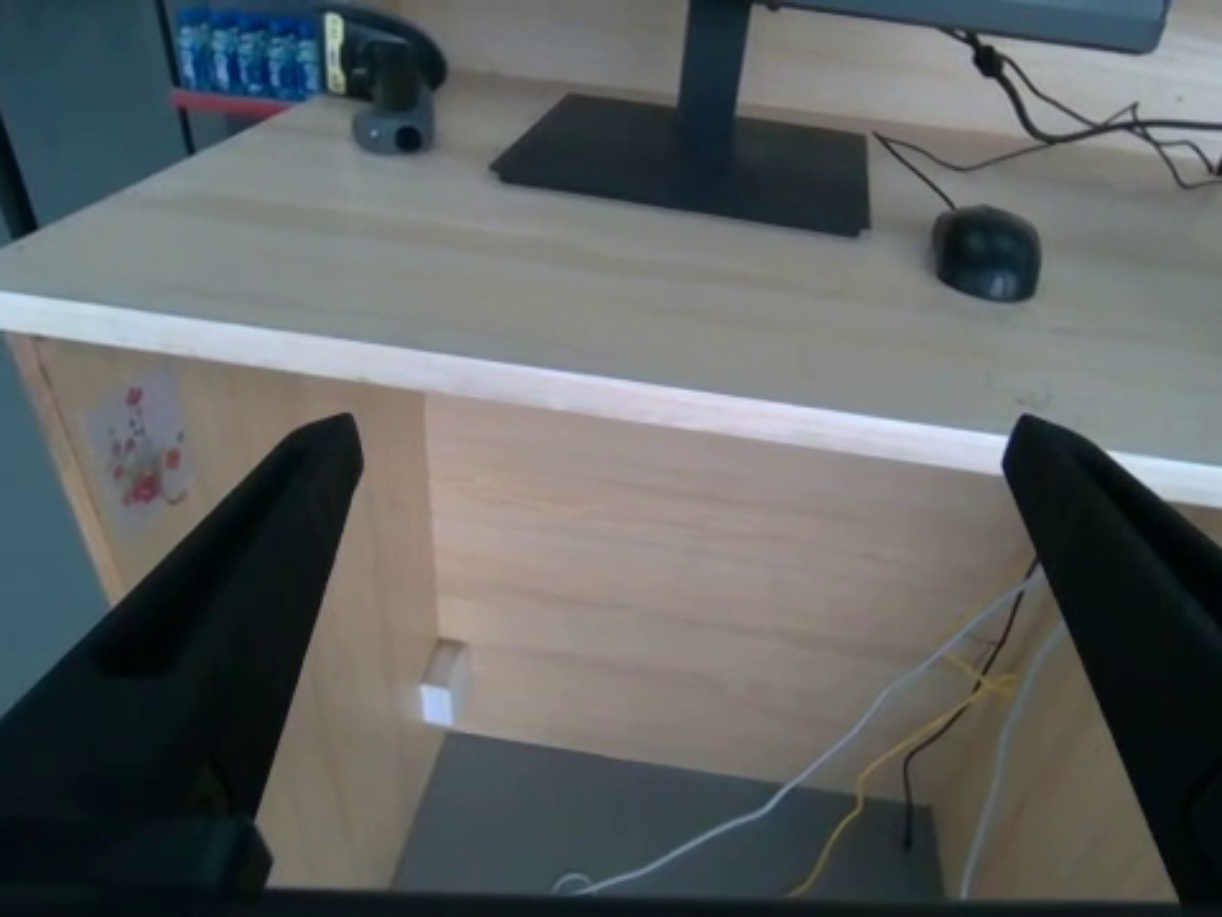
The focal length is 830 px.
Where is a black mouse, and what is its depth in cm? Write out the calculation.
Pixel: (989, 240)
Endpoints: (933, 254), (1039, 254)
Size in pixels = 1039 - 933 = 106 px
Actual size: about 5.2 cm
Distance = focal length * actual size / size in pixels = 830 * 5.2 / 106 = 40.7 cm
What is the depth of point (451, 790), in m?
1.141
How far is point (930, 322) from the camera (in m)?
0.395
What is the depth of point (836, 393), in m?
0.327
